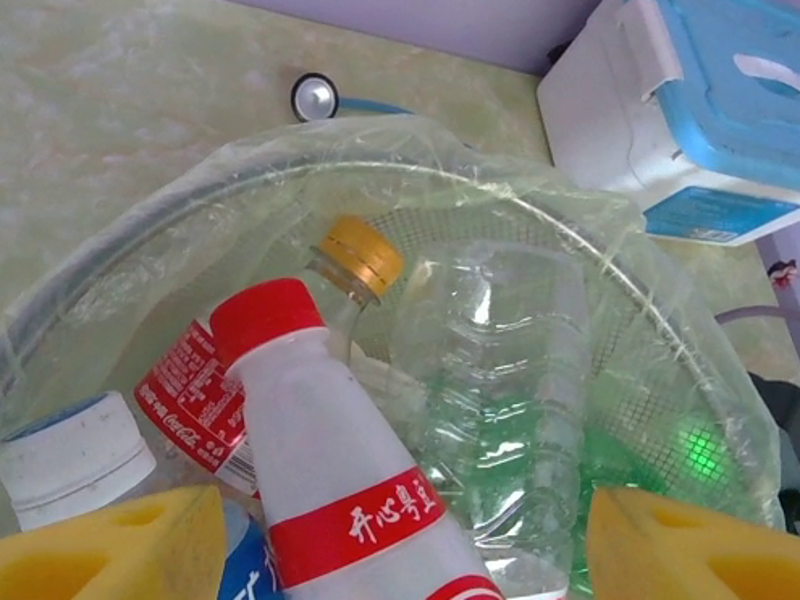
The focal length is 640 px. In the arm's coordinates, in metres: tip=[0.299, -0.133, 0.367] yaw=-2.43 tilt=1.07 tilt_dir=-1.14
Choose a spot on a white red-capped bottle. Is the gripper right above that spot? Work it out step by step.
White red-capped bottle: at (315, 440)
Where the gripper would land: (272, 528)
Error right in the picture: about 0.007 m
Error up in the picture: about 0.020 m
Picture right, in the arm's axes = (cos(yaw), sin(yaw)) = (cos(-2.43), sin(-2.43)) = (-0.757, -0.653)
Picture up, in the arm's axes = (-sin(yaw), cos(yaw)) = (0.653, -0.757)
Move = error right * picture right + error up * picture up = 0.007 * (-0.757, -0.653) + 0.020 * (0.653, -0.757) = (0.008, -0.020) m
Goal = tip + move = (0.299, -0.133) + (0.008, -0.020) = (0.307, -0.153) m
Distance to move = sqrt(0.008^2 + (-0.020)^2) = 0.022 m
Lined up (within 0.02 m)? 0.022 >= 0.02, so no
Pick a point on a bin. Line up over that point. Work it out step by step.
Bin: at (42, 312)
Where the gripper would land: (272, 528)
Error right in the picture: about -0.061 m
Error up in the picture: about 0.043 m
Picture right, in the arm's axes = (cos(yaw), sin(yaw)) = (cos(-2.43), sin(-2.43)) = (-0.757, -0.653)
Picture up, in the arm's axes = (-sin(yaw), cos(yaw)) = (0.653, -0.757)
Move = error right * picture right + error up * picture up = -0.061 * (-0.757, -0.653) + 0.043 * (0.653, -0.757) = (0.074, 0.007) m
Goal = tip + move = (0.299, -0.133) + (0.074, 0.007) = (0.373, -0.126) m
Distance to move = sqrt(0.074^2 + 0.007^2) = 0.074 m
Already lined up (within 0.02 m)? 0.074 >= 0.02, so no
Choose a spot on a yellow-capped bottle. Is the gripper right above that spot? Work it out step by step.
Yellow-capped bottle: at (361, 256)
Where the gripper would land: (272, 528)
Error right in the picture: about 0.028 m
Error up in the picture: about 0.094 m
Picture right, in the arm's axes = (cos(yaw), sin(yaw)) = (cos(-2.43), sin(-2.43)) = (-0.757, -0.653)
Picture up, in the arm's axes = (-sin(yaw), cos(yaw)) = (0.653, -0.757)
Move = error right * picture right + error up * picture up = 0.028 * (-0.757, -0.653) + 0.094 * (0.653, -0.757) = (0.040, -0.089) m
Goal = tip + move = (0.299, -0.133) + (0.040, -0.089) = (0.339, -0.222) m
Distance to move = sqrt(0.040^2 + (-0.089)^2) = 0.098 m
Lined up (within 0.02 m)? 0.098 >= 0.02, so no
